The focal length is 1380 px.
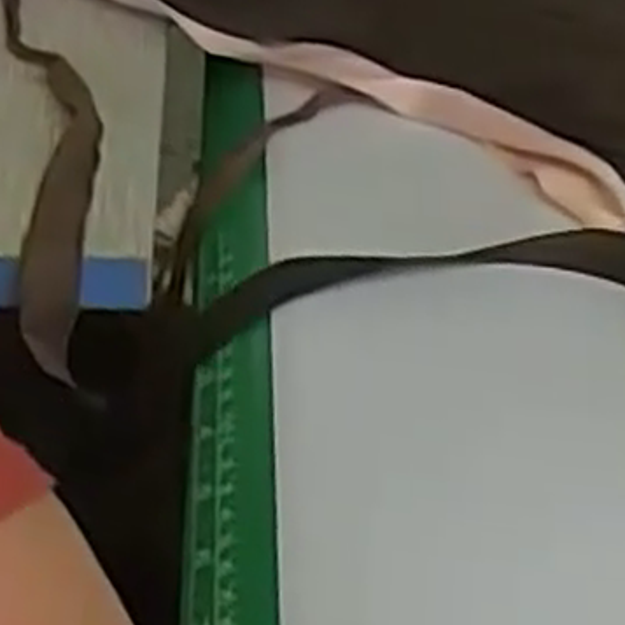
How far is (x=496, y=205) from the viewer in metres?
0.55

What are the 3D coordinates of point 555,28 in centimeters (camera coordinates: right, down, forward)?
(9.8, -11.5, 56.2)

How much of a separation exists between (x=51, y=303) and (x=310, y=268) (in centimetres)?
9.6

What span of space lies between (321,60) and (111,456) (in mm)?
188

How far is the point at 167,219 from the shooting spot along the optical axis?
581 mm

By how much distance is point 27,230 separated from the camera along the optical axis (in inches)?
19.86

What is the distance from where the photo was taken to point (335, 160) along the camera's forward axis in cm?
56.8

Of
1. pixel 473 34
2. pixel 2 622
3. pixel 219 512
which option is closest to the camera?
pixel 2 622

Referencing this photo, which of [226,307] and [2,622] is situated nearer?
[2,622]

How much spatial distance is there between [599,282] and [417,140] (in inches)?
4.20

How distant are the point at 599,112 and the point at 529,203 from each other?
1.74 inches

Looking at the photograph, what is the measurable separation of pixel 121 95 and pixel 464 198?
0.19 meters

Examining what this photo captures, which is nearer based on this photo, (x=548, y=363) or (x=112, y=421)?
(x=548, y=363)

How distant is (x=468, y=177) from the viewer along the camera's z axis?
0.56 meters

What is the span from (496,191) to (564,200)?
0.03m

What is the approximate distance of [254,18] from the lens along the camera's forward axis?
1.939 ft

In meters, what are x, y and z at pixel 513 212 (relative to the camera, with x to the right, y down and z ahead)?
(0.079, -0.039, 0.550)

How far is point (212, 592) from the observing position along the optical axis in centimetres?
42.1

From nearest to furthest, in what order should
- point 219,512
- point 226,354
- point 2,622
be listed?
point 2,622, point 219,512, point 226,354

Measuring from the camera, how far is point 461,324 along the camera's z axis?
0.49m

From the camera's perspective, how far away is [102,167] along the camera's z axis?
0.54m

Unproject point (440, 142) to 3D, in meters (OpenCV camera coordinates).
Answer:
(0.052, -0.069, 0.566)
